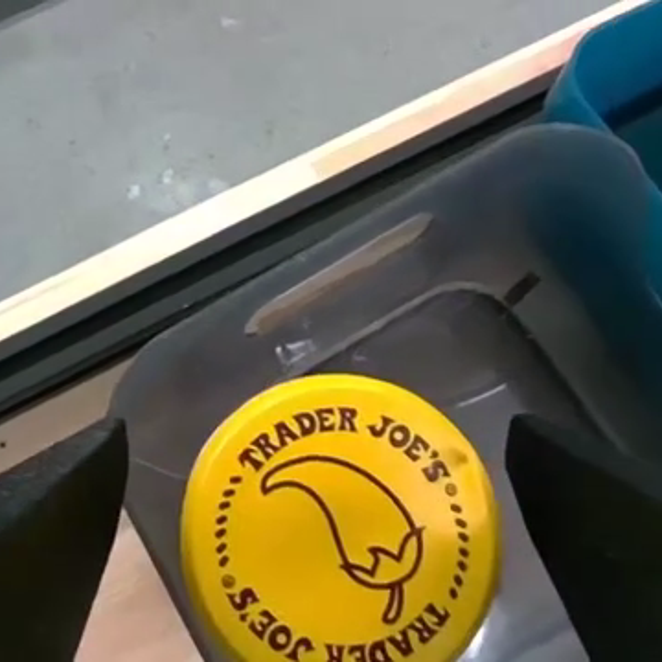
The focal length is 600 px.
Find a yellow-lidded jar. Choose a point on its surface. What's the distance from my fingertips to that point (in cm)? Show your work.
Where the fingertips would meet: pixel (320, 441), depth ≈ 11.0 cm
Yellow-lidded jar: pixel (342, 525), depth ≈ 8.7 cm
Ahead = object depth - fingertip depth = 8.7 - 11.0 = -2.3 cm
Right of the fingertips ≈ 0.1 cm
Down from the fingertips ≈ 0.8 cm
Distance = √(ahead² + right² + down²) = √((-2.3)² + 0.1² + 0.8²) = 2.4 cm
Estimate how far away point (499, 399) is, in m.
0.201
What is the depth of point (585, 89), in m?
0.185
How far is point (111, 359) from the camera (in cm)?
20.9
